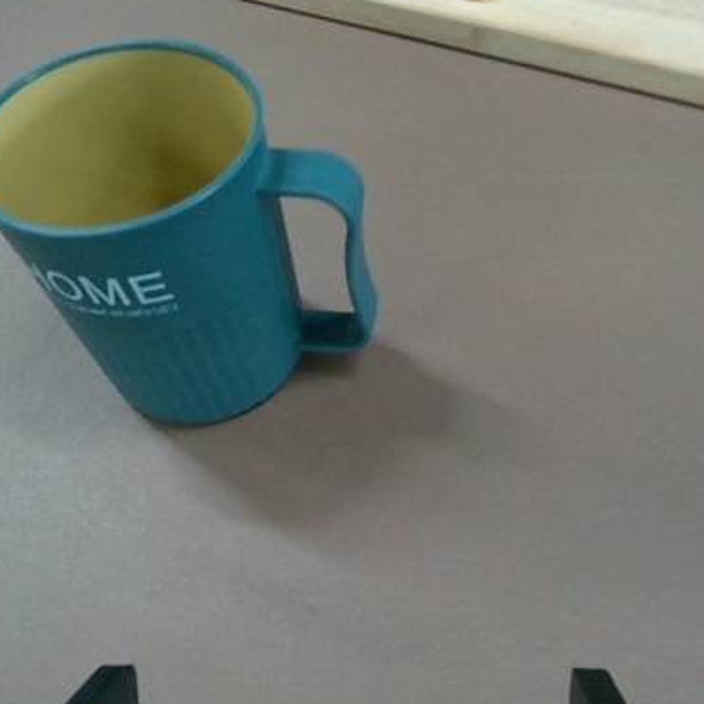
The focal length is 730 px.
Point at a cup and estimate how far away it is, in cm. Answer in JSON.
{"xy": [123, 167], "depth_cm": 24.8}
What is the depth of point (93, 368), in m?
0.280
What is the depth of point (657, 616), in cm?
21.9
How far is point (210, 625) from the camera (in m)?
0.225
